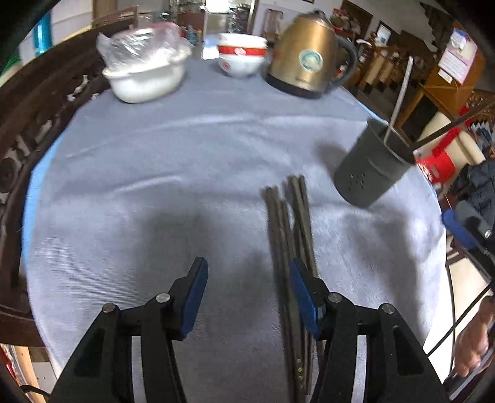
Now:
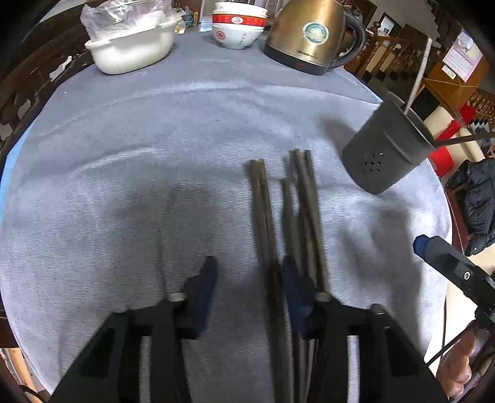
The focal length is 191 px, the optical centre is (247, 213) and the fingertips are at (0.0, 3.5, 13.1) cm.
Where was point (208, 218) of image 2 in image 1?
[227, 235]
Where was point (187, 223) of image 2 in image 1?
[209, 239]
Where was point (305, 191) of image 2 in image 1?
[299, 210]
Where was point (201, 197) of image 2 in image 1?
[221, 218]
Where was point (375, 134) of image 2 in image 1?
[358, 158]
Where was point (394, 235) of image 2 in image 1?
[387, 242]
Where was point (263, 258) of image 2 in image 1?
[277, 268]
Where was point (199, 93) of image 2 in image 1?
[212, 127]
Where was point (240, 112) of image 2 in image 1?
[248, 143]
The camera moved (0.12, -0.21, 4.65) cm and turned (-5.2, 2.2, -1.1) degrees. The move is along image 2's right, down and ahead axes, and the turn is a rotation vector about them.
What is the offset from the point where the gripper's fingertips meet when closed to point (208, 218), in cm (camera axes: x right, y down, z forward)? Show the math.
In image 1: (227, 235)
Lens distortion: too large to triangulate
Depth ~ 14.1 cm
Right of the camera = (x - centre x) * depth / focal length = (208 - 247) * 14.1 / 191 = -2.9 cm
Down from the camera = (y - centre y) * depth / focal length = (218 - 213) * 14.1 / 191 = 0.4 cm
Offset = (right, down, depth) - fingertips = (-2.9, 0.4, 14.1) - (0.0, 3.5, 13.1) = (-2.9, -3.1, 1.0) cm
Between the fingers? no
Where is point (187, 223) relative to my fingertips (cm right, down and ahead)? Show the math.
In image 1: (209, 239)
Lens distortion: too large to triangulate
Depth ~ 13.6 cm
Right of the camera = (x - centre x) * depth / focal length = (187 - 247) * 13.6 / 191 = -4.3 cm
Down from the camera = (y - centre y) * depth / focal length = (223 - 213) * 13.6 / 191 = 0.7 cm
Offset = (right, down, depth) - fingertips = (-4.3, 0.7, 13.6) - (0.0, 3.5, 13.1) = (-4.3, -2.8, 0.5) cm
Between the fingers? no
